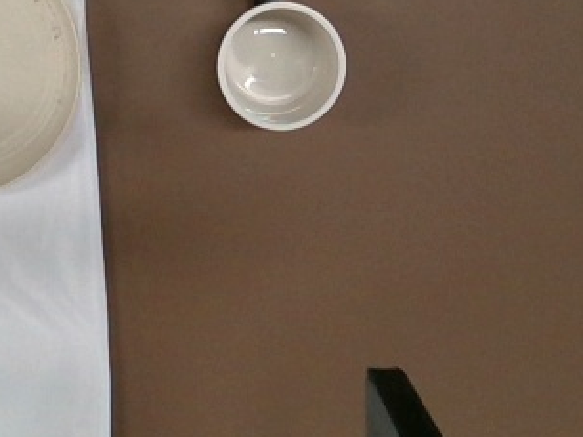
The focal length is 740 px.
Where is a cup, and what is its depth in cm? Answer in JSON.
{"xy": [280, 54], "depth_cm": 62.1}
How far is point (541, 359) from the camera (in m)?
0.66
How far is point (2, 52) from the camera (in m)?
0.62
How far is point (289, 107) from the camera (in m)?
0.62
